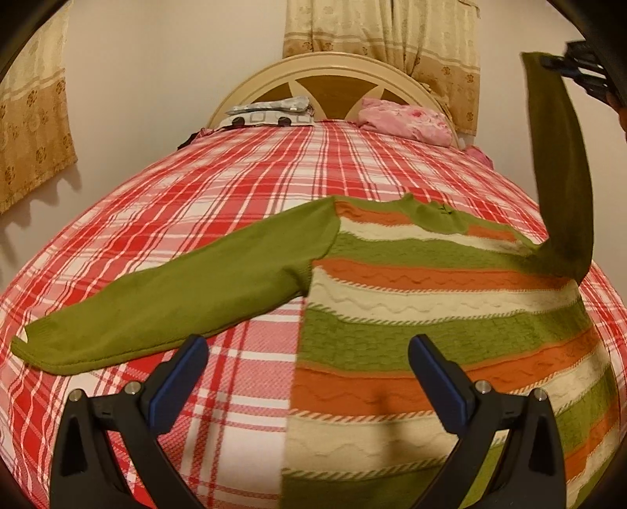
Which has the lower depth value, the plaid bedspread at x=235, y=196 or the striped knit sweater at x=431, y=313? striped knit sweater
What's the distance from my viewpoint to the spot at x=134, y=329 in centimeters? 16.1
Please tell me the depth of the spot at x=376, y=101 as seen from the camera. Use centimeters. 125.7
